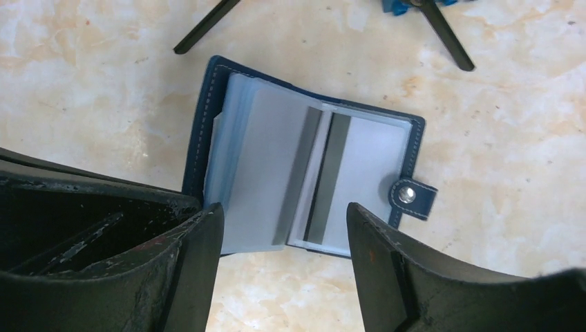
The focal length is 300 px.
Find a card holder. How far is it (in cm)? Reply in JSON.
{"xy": [281, 155], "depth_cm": 14.9}
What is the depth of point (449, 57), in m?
0.194
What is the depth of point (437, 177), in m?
0.203
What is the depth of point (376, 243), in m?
0.099
